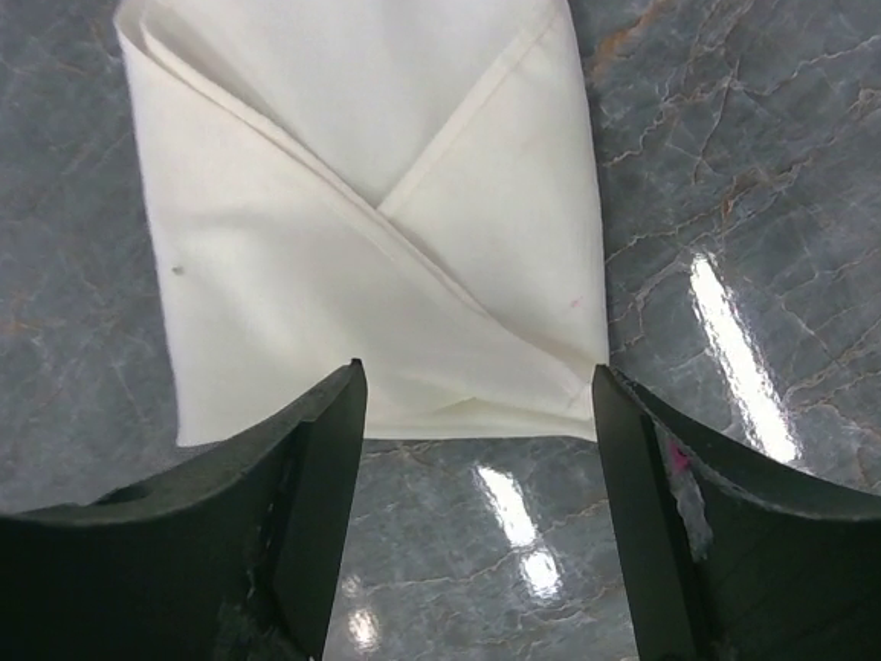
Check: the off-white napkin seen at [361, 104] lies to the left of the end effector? yes
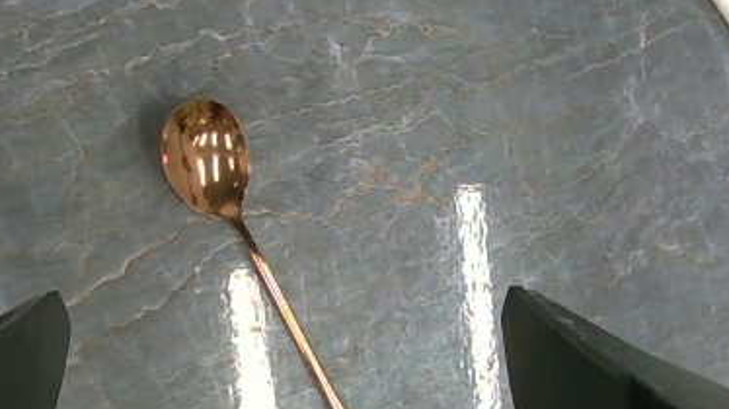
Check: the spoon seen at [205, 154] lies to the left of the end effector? yes
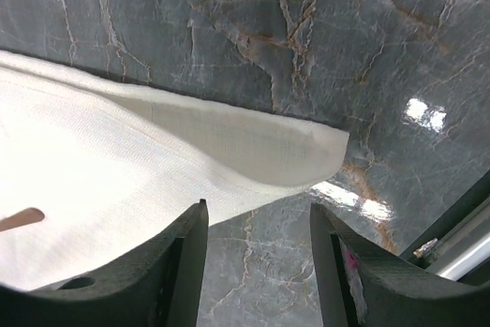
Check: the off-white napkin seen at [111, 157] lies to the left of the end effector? yes
